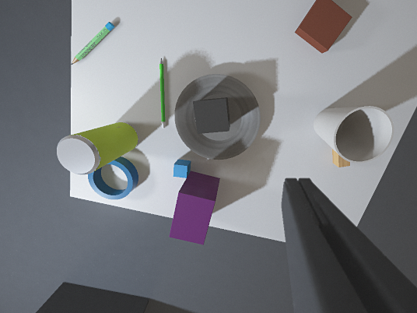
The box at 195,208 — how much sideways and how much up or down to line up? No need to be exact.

Left 11 cm, down 18 cm

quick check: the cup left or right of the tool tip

Right

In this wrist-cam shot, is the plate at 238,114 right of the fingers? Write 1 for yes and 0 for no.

0

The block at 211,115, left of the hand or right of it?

Left

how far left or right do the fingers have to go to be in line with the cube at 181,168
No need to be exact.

Left 15 cm

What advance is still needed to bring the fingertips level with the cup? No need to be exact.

Around 24 cm

